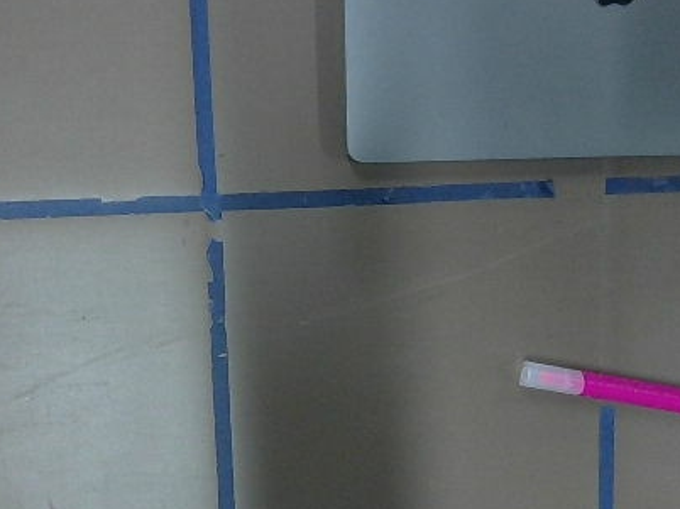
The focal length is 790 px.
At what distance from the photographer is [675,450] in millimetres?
518

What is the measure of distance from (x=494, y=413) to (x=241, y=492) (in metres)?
0.167

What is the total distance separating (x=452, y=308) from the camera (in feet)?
1.598

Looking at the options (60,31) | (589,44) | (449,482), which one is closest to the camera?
(60,31)

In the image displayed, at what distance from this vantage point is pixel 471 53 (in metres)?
0.462

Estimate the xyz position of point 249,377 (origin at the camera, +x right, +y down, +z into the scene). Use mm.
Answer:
(-55, 75, 478)

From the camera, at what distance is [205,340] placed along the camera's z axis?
0.472m

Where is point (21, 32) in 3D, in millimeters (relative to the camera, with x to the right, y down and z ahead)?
(-177, -123, 436)

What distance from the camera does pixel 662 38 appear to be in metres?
0.473

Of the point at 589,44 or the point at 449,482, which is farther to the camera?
the point at 449,482

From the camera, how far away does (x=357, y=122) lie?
458mm

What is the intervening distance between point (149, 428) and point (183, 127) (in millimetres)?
182

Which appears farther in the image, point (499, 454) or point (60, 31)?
point (499, 454)

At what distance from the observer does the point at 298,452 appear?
19.20 inches

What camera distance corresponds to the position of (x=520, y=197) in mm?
482

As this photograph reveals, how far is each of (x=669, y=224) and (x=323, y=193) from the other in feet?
0.695

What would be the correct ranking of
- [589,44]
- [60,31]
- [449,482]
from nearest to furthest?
[60,31] < [589,44] < [449,482]

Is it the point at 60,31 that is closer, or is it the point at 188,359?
the point at 60,31

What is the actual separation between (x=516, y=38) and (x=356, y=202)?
13.0cm

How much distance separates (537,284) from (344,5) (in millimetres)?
202

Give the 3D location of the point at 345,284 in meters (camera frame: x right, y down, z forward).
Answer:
(0.003, 0.018, 0.477)

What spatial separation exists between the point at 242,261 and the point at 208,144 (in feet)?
0.232

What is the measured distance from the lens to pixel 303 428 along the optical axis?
0.486m
